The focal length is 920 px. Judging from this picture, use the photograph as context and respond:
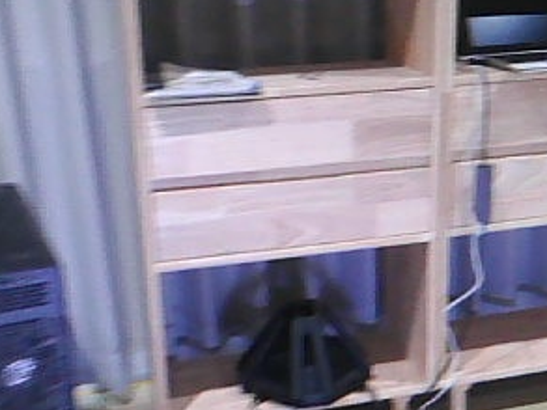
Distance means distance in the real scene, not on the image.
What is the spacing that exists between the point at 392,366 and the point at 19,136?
94.3 cm

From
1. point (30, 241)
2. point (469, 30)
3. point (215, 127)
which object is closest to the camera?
point (30, 241)

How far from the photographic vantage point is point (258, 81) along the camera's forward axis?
5.739 ft

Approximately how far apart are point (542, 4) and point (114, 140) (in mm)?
968

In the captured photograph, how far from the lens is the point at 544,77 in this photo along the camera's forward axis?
1804mm

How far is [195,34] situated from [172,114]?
387 mm

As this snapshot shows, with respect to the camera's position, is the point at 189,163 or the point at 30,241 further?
the point at 189,163

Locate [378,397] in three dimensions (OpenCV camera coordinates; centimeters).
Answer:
(21.8, 40.4, 191.1)

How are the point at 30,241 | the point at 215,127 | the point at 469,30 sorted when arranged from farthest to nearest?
the point at 469,30 → the point at 215,127 → the point at 30,241

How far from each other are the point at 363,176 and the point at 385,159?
5.4 centimetres

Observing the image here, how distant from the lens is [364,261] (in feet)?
7.198

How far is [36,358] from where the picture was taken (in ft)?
4.510

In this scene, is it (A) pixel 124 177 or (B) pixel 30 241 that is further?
(A) pixel 124 177

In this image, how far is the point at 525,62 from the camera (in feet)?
6.040

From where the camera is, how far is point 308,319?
6.198ft

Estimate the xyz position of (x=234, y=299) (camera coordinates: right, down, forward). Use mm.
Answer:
(-92, 220, 2156)

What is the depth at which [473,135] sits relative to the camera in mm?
1797

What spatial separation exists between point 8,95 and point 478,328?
118.7cm

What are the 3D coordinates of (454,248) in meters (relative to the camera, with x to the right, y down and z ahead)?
(0.390, 0.095, 1.981)

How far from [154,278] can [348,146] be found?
43.8 centimetres

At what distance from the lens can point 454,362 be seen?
2036 millimetres

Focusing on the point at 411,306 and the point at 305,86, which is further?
the point at 411,306

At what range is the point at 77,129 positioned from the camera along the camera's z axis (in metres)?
2.046
